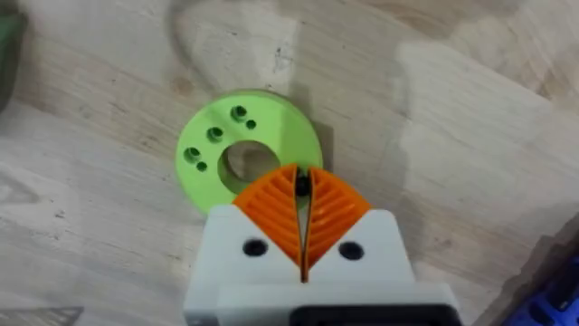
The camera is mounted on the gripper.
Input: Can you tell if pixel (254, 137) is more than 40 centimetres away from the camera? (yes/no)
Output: No
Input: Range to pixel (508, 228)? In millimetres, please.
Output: 243 millimetres
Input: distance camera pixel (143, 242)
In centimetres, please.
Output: 24.5 centimetres
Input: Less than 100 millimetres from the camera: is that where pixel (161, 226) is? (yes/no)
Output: No
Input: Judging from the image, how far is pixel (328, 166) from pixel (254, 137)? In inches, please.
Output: 2.3 inches
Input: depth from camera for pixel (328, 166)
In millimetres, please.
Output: 222 millimetres
